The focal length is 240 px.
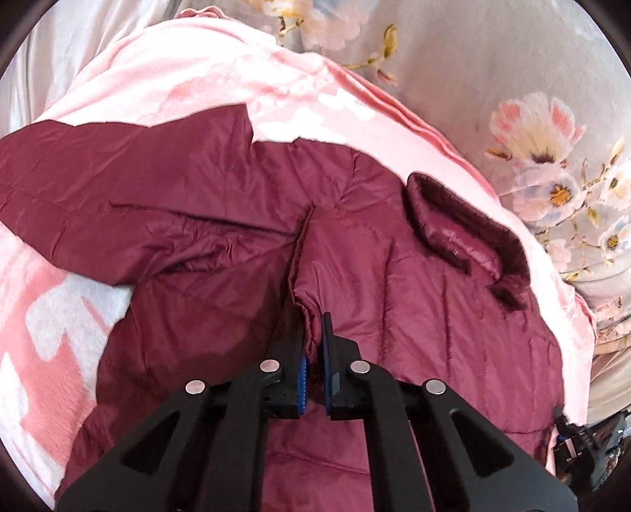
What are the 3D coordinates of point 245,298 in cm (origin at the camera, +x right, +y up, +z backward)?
(-3.9, -2.4, -13.0)

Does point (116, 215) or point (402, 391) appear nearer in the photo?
point (402, 391)

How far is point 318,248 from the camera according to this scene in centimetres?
15.1

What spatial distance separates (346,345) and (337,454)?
0.067m

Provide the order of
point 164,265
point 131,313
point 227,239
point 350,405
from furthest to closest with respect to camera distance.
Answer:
point 227,239
point 164,265
point 131,313
point 350,405

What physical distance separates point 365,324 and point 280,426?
3.00 inches

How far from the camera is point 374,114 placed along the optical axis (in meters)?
0.370

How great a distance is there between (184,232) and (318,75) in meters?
0.398

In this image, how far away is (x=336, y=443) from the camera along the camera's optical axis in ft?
0.317

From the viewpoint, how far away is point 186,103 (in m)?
0.221

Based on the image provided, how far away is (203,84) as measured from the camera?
0.224 m

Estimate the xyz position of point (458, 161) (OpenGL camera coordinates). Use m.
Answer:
(0.287, 0.187, -0.398)

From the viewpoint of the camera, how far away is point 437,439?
0.044 metres

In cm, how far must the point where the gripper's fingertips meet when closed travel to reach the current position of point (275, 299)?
2.5

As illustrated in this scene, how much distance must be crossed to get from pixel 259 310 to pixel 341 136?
10.66 inches

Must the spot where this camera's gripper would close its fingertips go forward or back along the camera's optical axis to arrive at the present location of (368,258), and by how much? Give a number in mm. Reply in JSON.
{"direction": "forward", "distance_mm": 40}

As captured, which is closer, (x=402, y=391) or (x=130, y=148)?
(x=402, y=391)

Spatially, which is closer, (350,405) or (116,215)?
(350,405)

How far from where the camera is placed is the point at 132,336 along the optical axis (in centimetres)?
8.9

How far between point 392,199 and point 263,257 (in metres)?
0.157

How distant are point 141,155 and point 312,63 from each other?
371mm

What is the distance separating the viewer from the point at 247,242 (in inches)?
5.86

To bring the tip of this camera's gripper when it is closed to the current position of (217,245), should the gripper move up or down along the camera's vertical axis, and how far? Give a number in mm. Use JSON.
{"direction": "up", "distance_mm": 40}

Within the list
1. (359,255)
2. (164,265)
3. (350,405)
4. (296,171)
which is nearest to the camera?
(350,405)

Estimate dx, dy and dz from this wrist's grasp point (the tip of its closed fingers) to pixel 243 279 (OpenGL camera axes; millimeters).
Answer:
(-41, 21, -5)

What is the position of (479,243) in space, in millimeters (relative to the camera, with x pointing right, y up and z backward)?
(223, 16, -275)

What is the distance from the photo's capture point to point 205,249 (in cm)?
13.2
